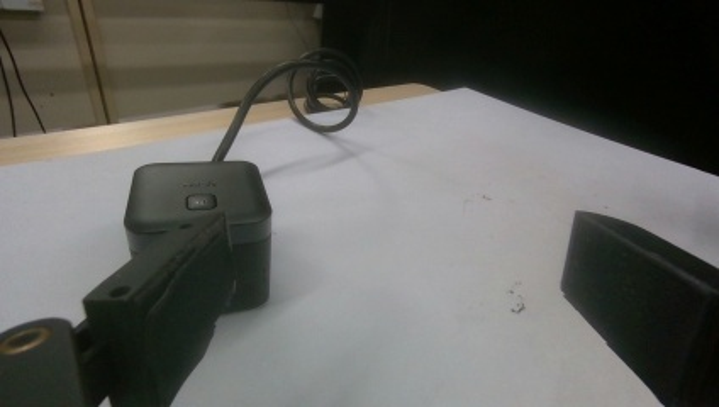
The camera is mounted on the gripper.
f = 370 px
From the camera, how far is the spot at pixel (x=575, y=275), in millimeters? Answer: Around 89 mm.
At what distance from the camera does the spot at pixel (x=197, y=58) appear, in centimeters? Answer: 136.6 cm or so.
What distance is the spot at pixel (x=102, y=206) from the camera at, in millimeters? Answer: It's roughly 241 mm from the lens.
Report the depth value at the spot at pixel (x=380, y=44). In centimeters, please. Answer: Roughly 137.0 cm from the viewpoint.
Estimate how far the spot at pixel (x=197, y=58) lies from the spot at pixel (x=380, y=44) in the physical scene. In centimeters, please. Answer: 68.7 cm or so.
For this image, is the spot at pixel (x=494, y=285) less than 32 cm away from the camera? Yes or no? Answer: yes
